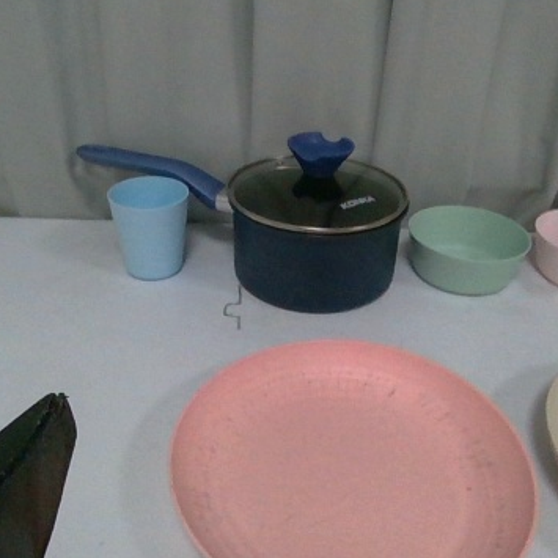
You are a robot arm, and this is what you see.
Alignment to the pink plate at column 357, row 488, two components please: lateral and vertical.
=> Move 2.3 inches right and 10.3 inches down to align with the pink plate at column 357, row 488.
If I'm looking through this camera, how far away is the pink plate at column 357, row 488?
=> The depth is 16.2 inches.
